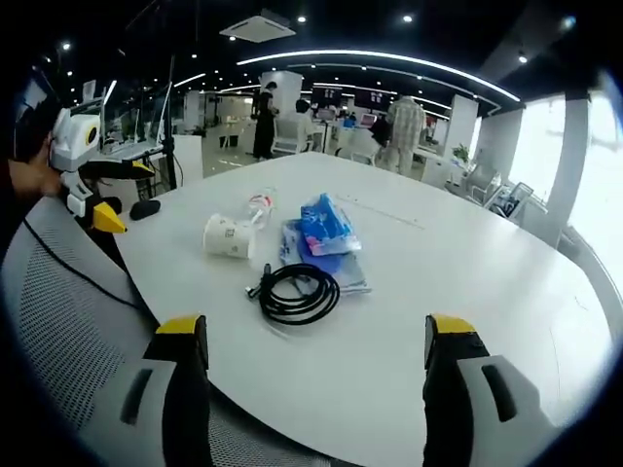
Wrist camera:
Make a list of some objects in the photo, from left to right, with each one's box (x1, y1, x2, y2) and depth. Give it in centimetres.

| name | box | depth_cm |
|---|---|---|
| black computer mouse | [129, 199, 161, 221] | 39.5 |
| white paper cup | [202, 214, 255, 259] | 31.4 |
| coiled black cable | [246, 264, 340, 326] | 24.7 |
| clear plastic bottle | [247, 188, 275, 230] | 42.1 |
| white office chair | [273, 118, 311, 155] | 288.6 |
| blue plastic packet | [301, 194, 362, 256] | 37.7 |
| white office chair | [336, 128, 381, 166] | 243.0 |
| white office chair | [445, 163, 502, 208] | 200.5 |
| green potted plant | [453, 144, 469, 163] | 270.0 |

